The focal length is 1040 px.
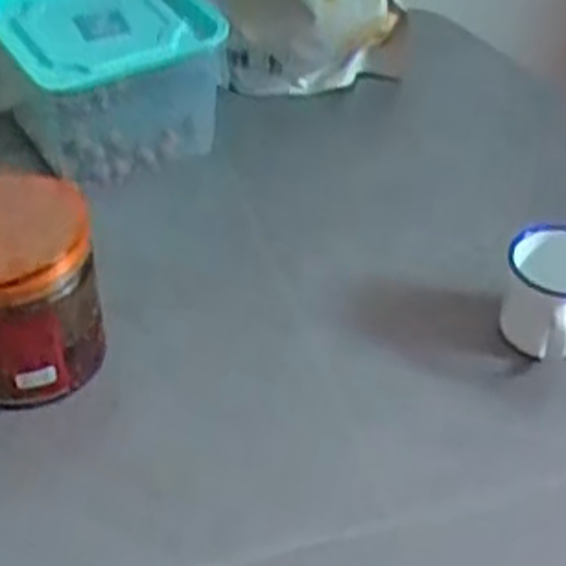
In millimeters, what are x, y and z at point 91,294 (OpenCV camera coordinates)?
(-111, 7, 607)

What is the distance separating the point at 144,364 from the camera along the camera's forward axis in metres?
0.638

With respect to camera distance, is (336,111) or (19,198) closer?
(19,198)

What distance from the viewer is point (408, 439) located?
1.940 feet

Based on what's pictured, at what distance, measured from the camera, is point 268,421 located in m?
0.601

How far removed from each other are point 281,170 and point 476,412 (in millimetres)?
269

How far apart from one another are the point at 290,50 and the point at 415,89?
0.348 ft

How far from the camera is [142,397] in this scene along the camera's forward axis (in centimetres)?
61.7

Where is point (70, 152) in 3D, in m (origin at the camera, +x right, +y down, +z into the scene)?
(-0.153, -0.094, 0.763)

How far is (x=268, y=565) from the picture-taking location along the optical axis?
53.4 centimetres

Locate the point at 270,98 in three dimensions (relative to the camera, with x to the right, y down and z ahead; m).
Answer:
(-0.010, -0.147, 0.851)

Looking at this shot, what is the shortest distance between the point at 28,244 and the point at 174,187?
0.195m

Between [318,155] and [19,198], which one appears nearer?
[19,198]

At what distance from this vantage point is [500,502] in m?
0.562

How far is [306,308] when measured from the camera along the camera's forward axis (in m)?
0.672

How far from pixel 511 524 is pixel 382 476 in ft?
0.245

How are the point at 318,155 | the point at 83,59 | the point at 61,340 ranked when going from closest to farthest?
the point at 61,340, the point at 83,59, the point at 318,155

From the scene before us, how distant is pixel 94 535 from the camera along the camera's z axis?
545 millimetres

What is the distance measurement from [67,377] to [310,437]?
147 millimetres

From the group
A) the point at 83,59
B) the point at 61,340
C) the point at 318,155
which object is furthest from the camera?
the point at 318,155

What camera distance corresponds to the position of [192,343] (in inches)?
25.66

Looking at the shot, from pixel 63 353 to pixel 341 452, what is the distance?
0.169 m

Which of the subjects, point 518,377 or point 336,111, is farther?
point 336,111
